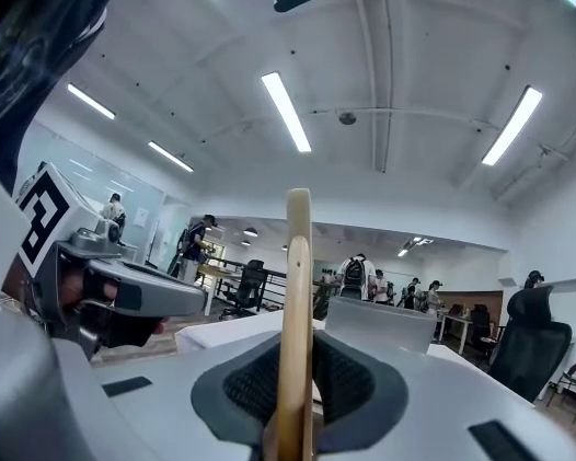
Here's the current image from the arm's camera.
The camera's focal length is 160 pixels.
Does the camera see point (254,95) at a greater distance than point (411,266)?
no
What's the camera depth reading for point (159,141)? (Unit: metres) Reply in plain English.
Point (159,141) sits 4.34 metres from the camera.
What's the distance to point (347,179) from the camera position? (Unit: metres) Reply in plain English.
The photo places point (347,179) at a depth of 3.67 metres.
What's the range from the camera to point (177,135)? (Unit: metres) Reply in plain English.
Relative to the camera, point (177,135) sits at a depth of 4.14 metres.
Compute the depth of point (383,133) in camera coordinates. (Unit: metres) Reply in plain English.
From the look of it, point (383,133) is 2.57 metres from the camera.
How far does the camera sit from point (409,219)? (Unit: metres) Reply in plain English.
In this image, the depth of point (409,219) is roughly 2.86 metres.
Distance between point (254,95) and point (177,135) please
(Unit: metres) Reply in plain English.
The distance of point (254,95) from point (177,135) is about 2.89 metres.
